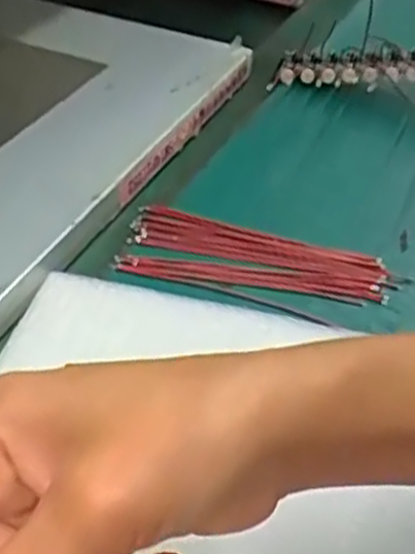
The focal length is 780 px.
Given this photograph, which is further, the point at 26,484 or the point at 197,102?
the point at 197,102

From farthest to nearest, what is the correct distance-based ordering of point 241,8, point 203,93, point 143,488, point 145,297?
point 241,8
point 203,93
point 145,297
point 143,488

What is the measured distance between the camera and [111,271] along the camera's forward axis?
408 millimetres

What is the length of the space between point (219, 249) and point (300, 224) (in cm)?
10.8

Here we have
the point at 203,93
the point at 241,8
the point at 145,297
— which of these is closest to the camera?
the point at 145,297

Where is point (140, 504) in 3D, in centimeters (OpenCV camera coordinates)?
(-1.4, 4.9, 17.0)

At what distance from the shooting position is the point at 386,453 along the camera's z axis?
21.1cm

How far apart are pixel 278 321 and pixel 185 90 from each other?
0.238 meters

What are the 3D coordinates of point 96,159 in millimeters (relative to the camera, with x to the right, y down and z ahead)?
(-66, -70, 465)

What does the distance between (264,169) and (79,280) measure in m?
0.183

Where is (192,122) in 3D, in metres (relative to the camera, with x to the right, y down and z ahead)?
(-0.010, -0.104, 0.520)

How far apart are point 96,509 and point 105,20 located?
0.515 metres

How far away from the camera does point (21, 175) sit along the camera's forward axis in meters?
0.430

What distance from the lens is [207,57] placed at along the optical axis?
586 mm

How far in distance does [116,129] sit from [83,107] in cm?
2.7

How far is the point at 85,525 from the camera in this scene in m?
0.169

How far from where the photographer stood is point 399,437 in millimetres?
208

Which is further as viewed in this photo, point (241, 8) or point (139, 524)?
point (241, 8)

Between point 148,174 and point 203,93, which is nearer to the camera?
point 148,174

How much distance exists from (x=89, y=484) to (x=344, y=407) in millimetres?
66

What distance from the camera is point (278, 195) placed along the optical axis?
52.0 cm

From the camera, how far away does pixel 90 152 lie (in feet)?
1.531

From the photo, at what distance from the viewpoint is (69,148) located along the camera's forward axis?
464mm
